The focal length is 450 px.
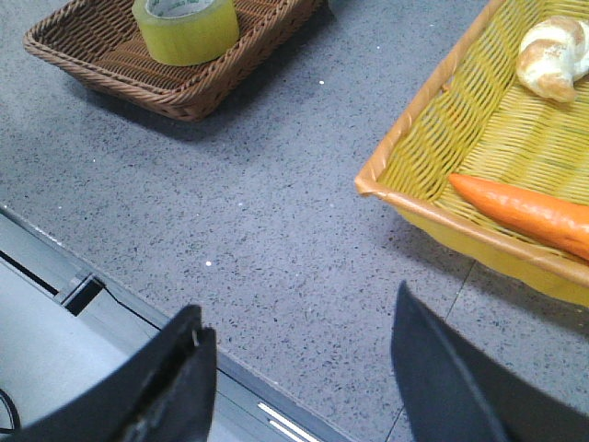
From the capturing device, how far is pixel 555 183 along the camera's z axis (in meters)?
0.361

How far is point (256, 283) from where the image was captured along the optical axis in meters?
0.349

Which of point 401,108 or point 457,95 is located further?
point 401,108

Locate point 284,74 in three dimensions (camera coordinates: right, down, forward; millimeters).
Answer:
(-8, -152, 506)

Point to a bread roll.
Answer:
[552,57]

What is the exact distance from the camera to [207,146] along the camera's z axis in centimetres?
44.9

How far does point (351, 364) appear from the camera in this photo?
30.3 cm

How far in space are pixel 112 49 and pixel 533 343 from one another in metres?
0.536

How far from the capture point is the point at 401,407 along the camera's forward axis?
0.932 ft

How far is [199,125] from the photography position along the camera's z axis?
0.469m

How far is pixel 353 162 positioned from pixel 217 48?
21.5 centimetres

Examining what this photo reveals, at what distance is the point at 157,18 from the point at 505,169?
37.4cm

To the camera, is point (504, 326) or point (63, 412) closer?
point (63, 412)

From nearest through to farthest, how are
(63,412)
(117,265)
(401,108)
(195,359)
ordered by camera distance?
(63,412) < (195,359) < (117,265) < (401,108)

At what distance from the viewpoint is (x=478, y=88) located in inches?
16.05

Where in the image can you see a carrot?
[525, 210]

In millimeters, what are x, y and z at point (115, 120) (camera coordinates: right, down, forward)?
(-190, -97, 491)

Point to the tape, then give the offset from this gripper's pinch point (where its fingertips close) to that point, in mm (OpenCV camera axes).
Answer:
(189, 32), offset (-111, -219, 364)

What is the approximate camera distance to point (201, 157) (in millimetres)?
440

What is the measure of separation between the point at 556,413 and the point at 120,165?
440 millimetres
